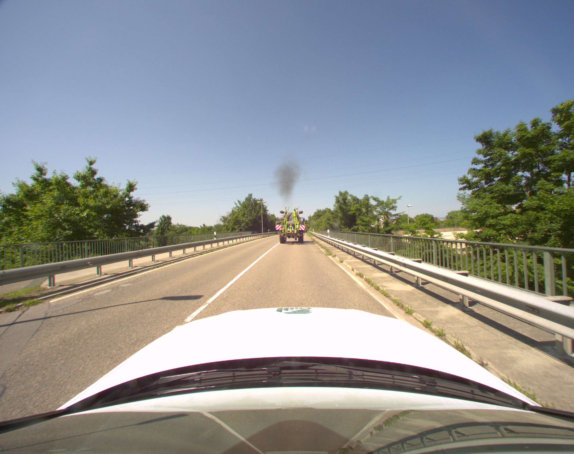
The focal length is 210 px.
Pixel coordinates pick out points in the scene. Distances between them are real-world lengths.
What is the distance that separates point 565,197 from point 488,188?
4.84m

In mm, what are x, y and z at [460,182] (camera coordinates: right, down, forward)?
(14634, -3651, 18555)

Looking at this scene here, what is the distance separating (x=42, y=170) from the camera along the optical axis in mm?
14920

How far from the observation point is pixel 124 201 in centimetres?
1634

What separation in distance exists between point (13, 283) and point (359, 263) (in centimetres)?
940

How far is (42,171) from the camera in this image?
1481 cm

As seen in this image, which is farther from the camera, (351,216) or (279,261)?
(351,216)

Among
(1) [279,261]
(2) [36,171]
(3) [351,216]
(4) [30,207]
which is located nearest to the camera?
(1) [279,261]

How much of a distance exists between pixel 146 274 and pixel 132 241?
8421 millimetres

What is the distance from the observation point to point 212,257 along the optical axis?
1171cm

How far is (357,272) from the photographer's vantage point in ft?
22.4

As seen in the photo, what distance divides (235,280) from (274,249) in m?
9.16

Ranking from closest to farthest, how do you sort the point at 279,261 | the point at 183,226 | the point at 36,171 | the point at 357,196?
the point at 279,261, the point at 36,171, the point at 357,196, the point at 183,226

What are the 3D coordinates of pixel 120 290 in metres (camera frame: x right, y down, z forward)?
(-4.53, 1.71, 5.71)

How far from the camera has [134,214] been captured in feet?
52.3

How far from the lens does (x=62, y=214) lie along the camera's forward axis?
13.3 m

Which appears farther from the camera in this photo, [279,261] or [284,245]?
[284,245]

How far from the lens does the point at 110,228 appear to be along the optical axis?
15281 millimetres

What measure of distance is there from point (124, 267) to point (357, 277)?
920 cm

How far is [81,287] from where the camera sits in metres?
5.89

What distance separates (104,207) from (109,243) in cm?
400

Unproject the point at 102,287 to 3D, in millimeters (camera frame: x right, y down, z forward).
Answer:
(-5310, 1704, 6041)

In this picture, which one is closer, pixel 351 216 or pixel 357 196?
pixel 357 196
